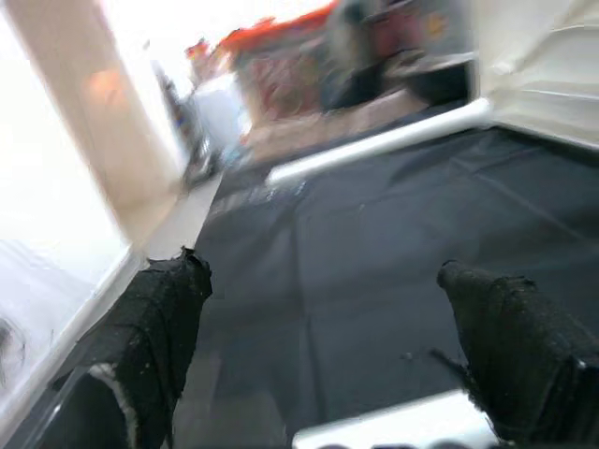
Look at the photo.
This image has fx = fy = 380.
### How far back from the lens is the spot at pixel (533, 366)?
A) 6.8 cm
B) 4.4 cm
A)

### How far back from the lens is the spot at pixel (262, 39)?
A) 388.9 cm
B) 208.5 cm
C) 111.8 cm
C)

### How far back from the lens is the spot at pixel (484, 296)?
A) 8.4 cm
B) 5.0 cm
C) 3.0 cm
A)

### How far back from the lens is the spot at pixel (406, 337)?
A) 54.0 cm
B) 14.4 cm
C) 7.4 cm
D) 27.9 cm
D)

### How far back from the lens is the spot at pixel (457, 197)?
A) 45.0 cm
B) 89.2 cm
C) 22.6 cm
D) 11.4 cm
A)

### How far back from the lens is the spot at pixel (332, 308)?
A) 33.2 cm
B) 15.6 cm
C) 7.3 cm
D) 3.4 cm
A)

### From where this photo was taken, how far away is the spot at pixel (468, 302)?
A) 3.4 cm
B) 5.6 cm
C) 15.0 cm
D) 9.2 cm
D)

